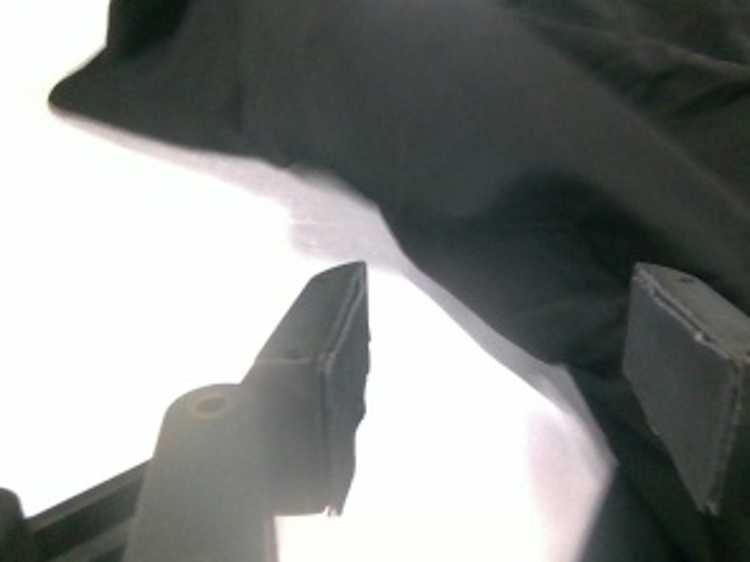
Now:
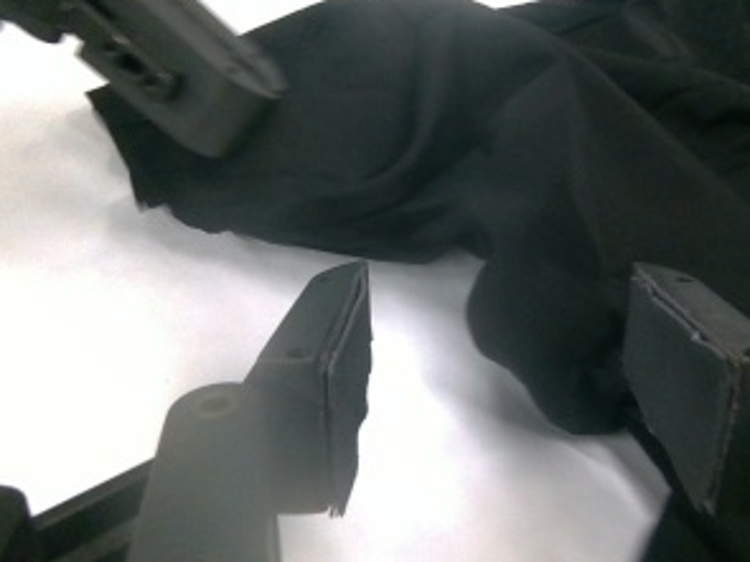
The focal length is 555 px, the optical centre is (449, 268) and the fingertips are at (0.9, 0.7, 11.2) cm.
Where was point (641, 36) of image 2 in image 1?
[585, 3]
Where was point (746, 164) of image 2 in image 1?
[688, 121]
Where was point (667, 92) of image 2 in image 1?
[607, 54]
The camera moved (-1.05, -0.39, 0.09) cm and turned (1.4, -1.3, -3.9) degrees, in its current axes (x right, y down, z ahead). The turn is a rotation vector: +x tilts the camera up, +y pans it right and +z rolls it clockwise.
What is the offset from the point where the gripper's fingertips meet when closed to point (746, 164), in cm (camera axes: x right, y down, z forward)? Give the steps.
In image 1: (688, 121)
Lens distortion: small
Corrected for the turn = (688, 121) rotated by (-1.4, 1.3, 3.9) degrees = (711, 151)
Shift in x = 711 - 746 = -35 px
Pixels from centre = 711 - 449 = 262 px
Depth = (focal length × move right - pixels from centre × move ahead) / shift = (555 × (-1.05) - 262 × 0.09) / (-35) = (-582.75 - 23.58) / (-35) = -606.33 / (-35) = 17.3 cm
Right of the camera = (x - centre x) × depth / focal length = (746 - 449) × 17.3 / 555 = 9.3 cm
Down from the camera = (y - centre y) × depth / focal length = (164 - 268) × 17.3 / 555 = -3.2 cm
Offset = (right, down, depth) - fingertips = (9.3, -3.2, 17.3) - (0.9, 0.7, 11.2) = (8.4, -3.9, 6.1) cm
Between the fingers? no
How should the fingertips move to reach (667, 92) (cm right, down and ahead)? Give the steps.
In image 1: (607, 54)
Lens distortion: small
Corrected for the turn = (607, 54) rotated by (-1.4, 1.3, 3.9) degrees = (633, 80)
Shift in x = 633 - 667 = -34 px
Pixels from centre = 633 - 449 = 184 px
Depth = (focal length × move right - pixels from centre × move ahead) / shift = (555 × (-1.05) - 184 × 0.09) / (-34) = (-582.75 - 16.56) / (-34) = -599.31 / (-34) = 17.6 cm
Right of the camera = (x - centre x) × depth / focal length = (667 - 449) × 17.6 / 555 = 6.9 cm
Down from the camera = (y - centre y) × depth / focal length = (92 - 268) × 17.6 / 555 = -5.6 cm
Offset = (right, down, depth) - fingertips = (6.9, -5.6, 17.6) - (0.9, 0.7, 11.2) = (6.0, -6.3, 6.4) cm
Between the fingers? no
